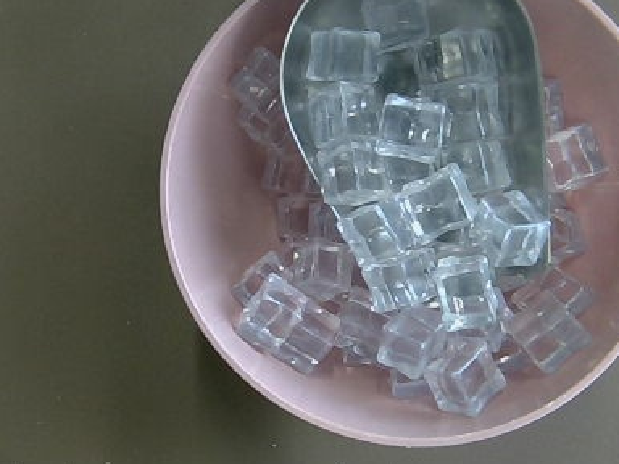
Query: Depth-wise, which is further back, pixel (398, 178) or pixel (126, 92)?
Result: pixel (126, 92)
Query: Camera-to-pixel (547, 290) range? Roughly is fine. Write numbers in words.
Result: thirty-one centimetres
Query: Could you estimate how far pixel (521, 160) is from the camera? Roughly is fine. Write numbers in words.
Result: thirty centimetres
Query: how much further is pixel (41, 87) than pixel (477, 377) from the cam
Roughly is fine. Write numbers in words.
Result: ten centimetres
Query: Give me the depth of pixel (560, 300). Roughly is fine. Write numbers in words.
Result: thirty-one centimetres
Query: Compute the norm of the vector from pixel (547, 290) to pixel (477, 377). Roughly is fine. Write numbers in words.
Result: five centimetres
